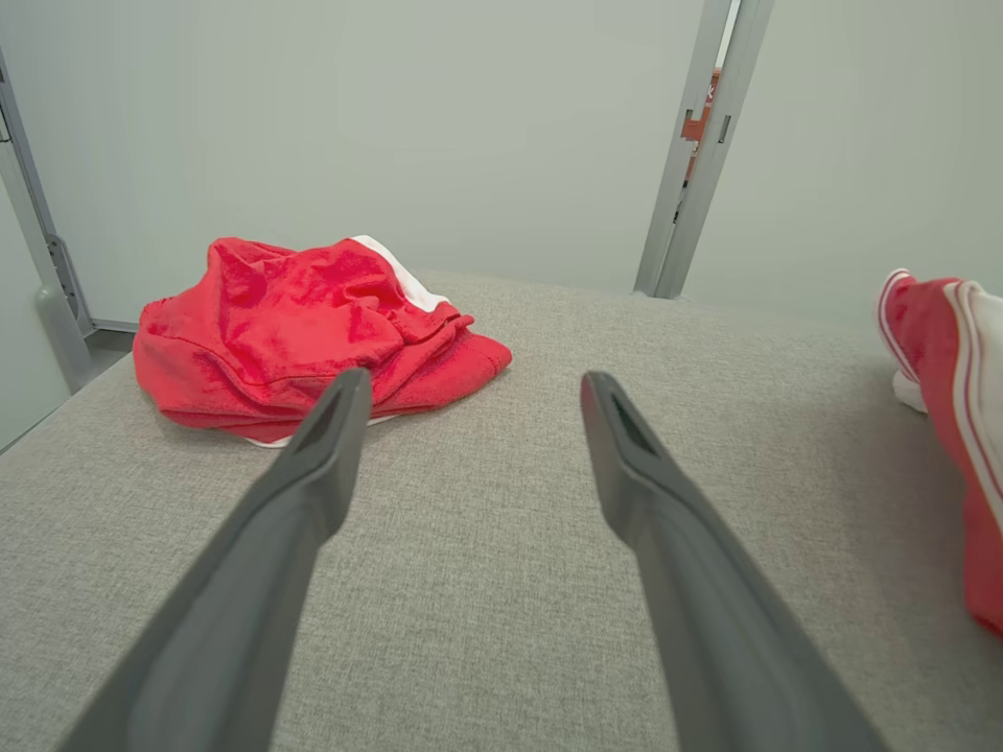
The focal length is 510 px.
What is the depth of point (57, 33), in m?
0.680
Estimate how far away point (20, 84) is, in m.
0.719
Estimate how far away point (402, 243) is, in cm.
78.9
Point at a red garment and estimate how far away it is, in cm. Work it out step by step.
Position in the image: (289, 316)
Opposite edges: (135, 339), (498, 342)
Span in the image = sqrt((498 - 135)^2 + (342 - 339)^2) = 363 px
Real span ≈ 20.8 cm
Distance = focal length * real span / span in the image = 510 * 20.8 / 363 = 29.2 cm
